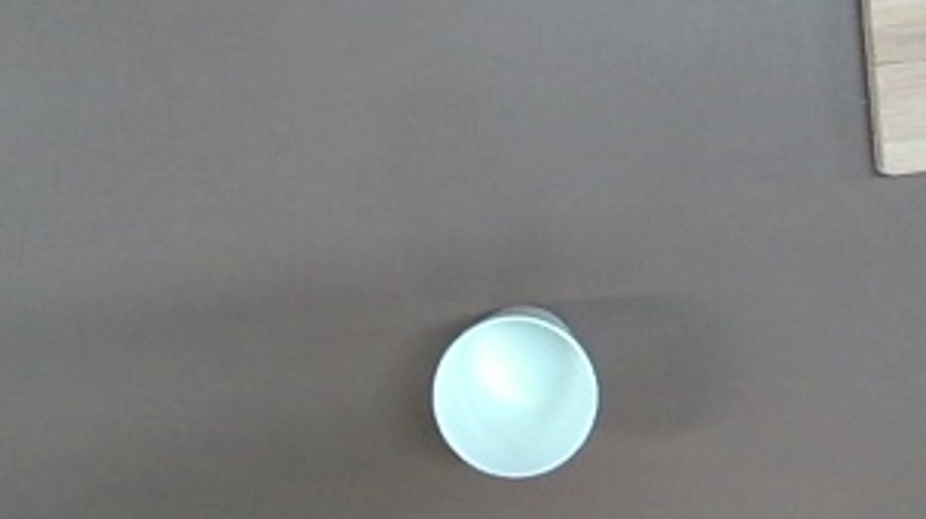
I'm about to grab the cup. How wide is it?
Approximately 7.5 centimeters
